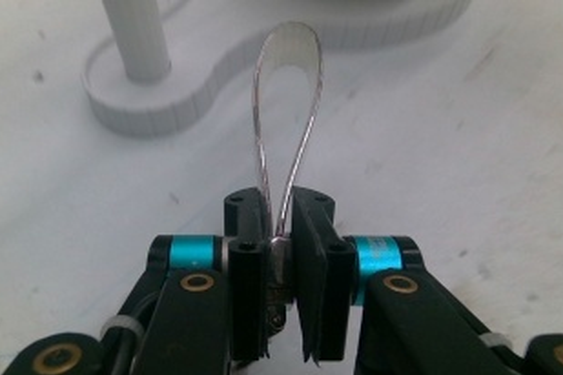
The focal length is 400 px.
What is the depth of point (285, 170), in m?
0.161
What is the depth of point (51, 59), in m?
0.197
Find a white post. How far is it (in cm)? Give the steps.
Location: (144, 51)
Edges: (117, 45), (162, 30)
Size in the image = sqrt((162 - 117)^2 + (45 - 30)^2) = 47 px
Actual size ≈ 1.9 cm
Distance from the camera = focal length * actual size / size in the image = 400 * 1.9 / 47 = 16.2 cm
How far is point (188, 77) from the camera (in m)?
0.170
